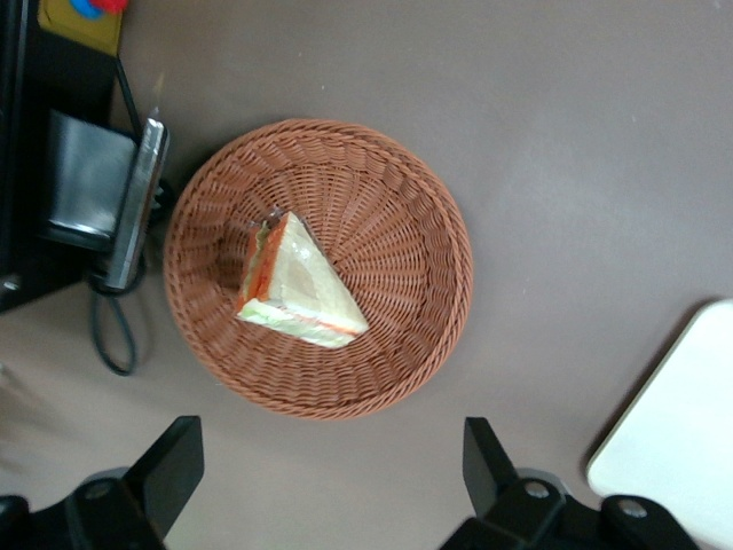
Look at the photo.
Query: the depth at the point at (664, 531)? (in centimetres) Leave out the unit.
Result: 8.9
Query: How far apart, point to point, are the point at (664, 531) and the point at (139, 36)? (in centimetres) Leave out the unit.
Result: 51.0
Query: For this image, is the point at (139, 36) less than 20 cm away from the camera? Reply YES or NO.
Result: NO
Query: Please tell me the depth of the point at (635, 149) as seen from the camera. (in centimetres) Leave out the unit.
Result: 43.2
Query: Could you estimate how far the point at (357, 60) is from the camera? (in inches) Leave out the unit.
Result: 16.4
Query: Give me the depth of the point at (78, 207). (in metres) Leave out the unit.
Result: 0.406
